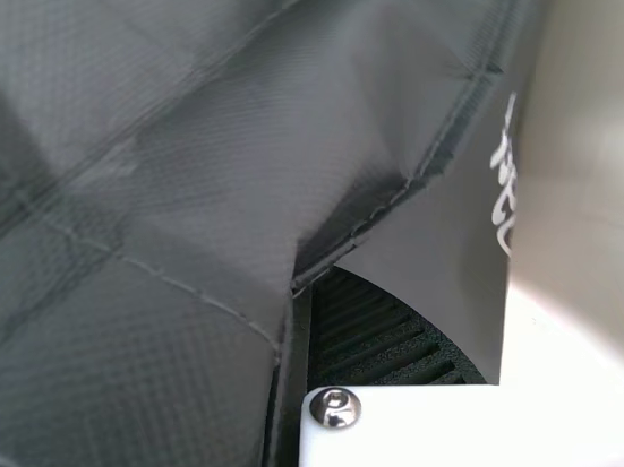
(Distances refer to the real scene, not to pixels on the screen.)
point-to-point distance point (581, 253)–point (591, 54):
4.6 inches.
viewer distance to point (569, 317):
9.4 inches.
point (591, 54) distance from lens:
10.0 inches.
